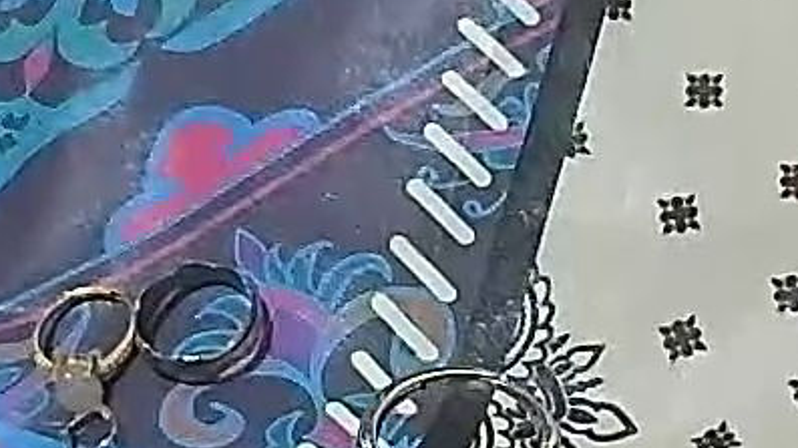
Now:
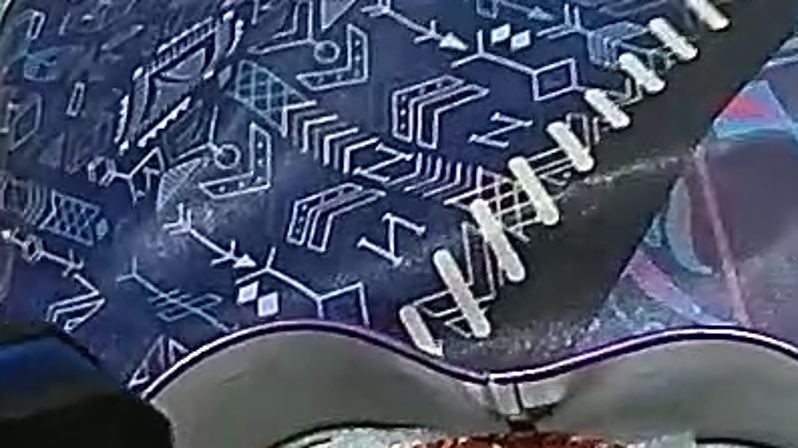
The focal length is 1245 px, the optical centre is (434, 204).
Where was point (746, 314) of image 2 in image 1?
out of view
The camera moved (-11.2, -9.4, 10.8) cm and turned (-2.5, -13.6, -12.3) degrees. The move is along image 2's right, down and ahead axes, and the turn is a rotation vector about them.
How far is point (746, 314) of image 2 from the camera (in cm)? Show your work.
Same point in image 1: out of view, so can't triangulate
Depth by eye ≈ 17.5 cm
